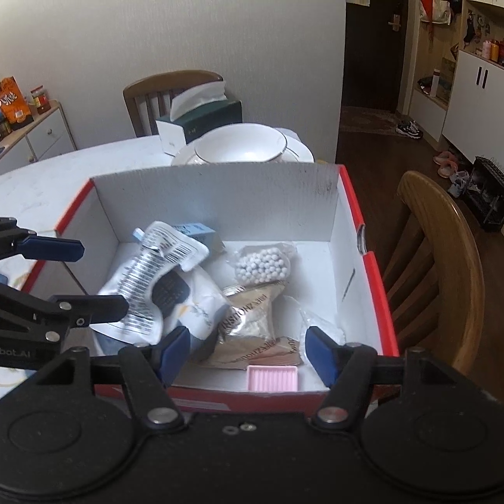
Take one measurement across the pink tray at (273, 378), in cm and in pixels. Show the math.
True span ≈ 4.5 cm
Edges: (246, 378), (298, 379)
Span in the image = √((298 - 246)² + (379 - 378)²) = 52 px
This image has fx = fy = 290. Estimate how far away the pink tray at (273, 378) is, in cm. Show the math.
Depth = focal length × true span / span in the image = 290 × 4.5 / 52 = 25.1 cm
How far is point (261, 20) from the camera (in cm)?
80.9
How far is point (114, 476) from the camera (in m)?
0.035
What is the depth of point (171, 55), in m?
0.909
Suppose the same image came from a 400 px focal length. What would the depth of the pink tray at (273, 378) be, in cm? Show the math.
Depth = focal length × true span / span in the image = 400 × 4.5 / 52 = 34.6 cm
